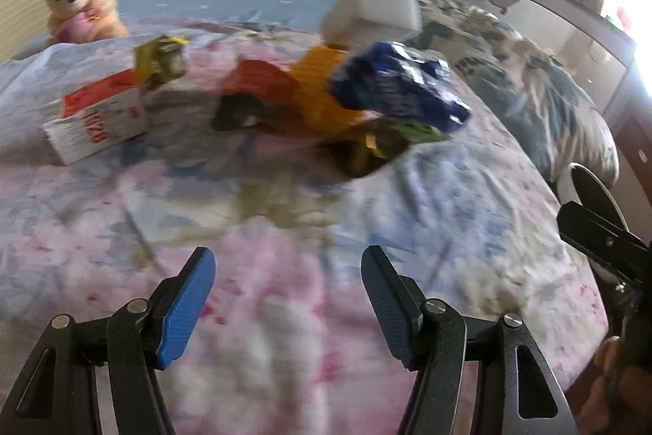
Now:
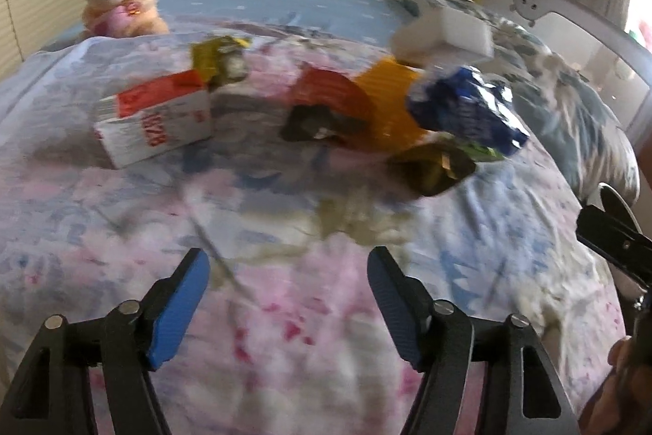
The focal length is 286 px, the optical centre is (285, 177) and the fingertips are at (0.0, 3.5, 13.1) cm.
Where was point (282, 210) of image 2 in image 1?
[205, 196]
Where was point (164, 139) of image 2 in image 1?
[105, 135]
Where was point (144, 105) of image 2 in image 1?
[84, 105]
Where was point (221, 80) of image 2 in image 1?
[164, 77]
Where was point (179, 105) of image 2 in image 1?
[114, 103]
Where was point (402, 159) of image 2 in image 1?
[329, 142]
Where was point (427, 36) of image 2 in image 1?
[346, 15]
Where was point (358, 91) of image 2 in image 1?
[285, 78]
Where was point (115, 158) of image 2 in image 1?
[63, 155]
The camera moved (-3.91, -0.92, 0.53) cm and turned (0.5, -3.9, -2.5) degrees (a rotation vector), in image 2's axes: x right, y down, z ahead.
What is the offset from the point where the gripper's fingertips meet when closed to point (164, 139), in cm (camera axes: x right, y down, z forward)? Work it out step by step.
In image 1: (105, 135)
Lens distortion: too large to triangulate
Depth ≈ 19.7 cm
Right of the camera ≈ -9.0 cm
Down from the camera ≈ -2.9 cm
Offset = (right, down, depth) - fingertips = (-9.0, -2.9, 19.7) - (0.0, 3.5, 13.1) = (-9.0, -6.4, 6.6) cm
Between the fingers? no
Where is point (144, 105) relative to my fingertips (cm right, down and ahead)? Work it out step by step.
In image 1: (84, 105)
Lens distortion: too large to triangulate
Depth ≈ 17.5 cm
Right of the camera ≈ -9.7 cm
Down from the camera ≈ -4.9 cm
Offset = (right, down, depth) - fingertips = (-9.7, -4.9, 17.5) - (0.0, 3.5, 13.1) = (-9.7, -8.4, 4.4) cm
Between the fingers? no
